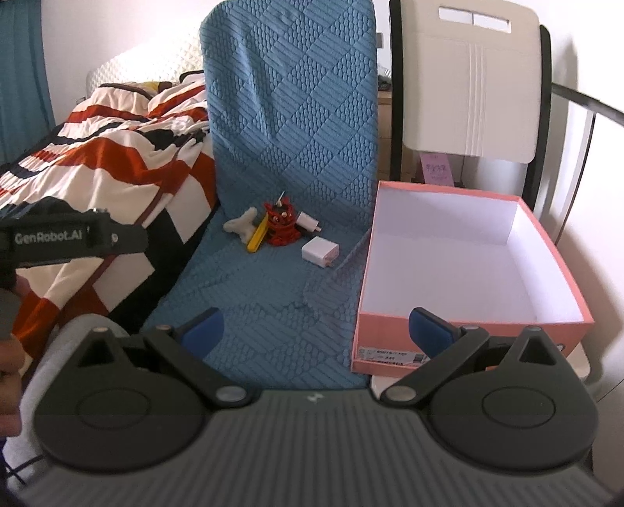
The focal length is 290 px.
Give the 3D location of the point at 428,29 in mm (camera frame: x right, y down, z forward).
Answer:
(182, -357, 351)

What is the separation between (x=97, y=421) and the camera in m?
0.039

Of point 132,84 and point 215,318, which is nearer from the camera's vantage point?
point 215,318

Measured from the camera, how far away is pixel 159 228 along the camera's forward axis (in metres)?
0.483

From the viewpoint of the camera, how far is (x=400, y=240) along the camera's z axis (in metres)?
0.536

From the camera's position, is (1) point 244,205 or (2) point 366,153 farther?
(1) point 244,205

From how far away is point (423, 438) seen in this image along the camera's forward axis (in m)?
0.043

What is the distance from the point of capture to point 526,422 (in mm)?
39

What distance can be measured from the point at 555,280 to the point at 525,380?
15.89 inches

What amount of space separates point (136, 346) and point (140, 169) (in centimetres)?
51.2

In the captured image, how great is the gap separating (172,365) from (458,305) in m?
0.443

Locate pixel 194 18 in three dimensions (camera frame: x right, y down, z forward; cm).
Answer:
(-61.9, -114.2, 101.5)

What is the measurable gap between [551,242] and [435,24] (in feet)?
1.298

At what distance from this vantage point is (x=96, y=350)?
66 millimetres

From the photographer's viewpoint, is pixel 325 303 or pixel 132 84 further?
pixel 132 84

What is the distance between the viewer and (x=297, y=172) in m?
0.550

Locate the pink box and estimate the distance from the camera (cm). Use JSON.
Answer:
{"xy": [455, 273], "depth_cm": 47.2}

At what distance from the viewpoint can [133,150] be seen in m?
0.467
